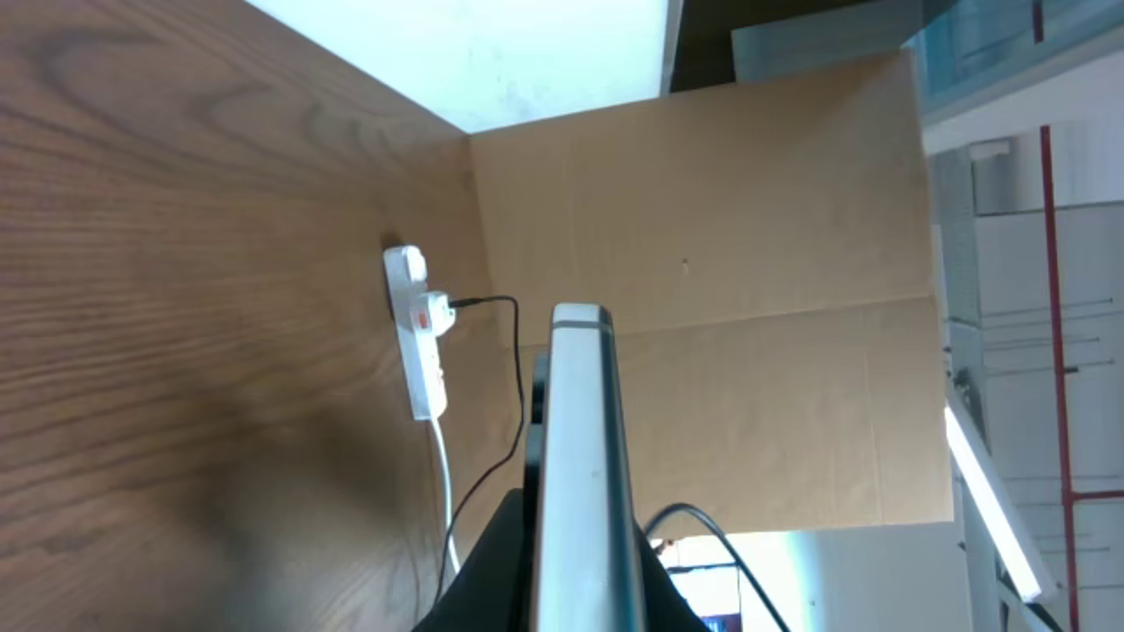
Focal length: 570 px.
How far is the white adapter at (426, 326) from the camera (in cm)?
69.9
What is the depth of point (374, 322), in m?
0.617
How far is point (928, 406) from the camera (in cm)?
97.3
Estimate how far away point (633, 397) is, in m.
1.059
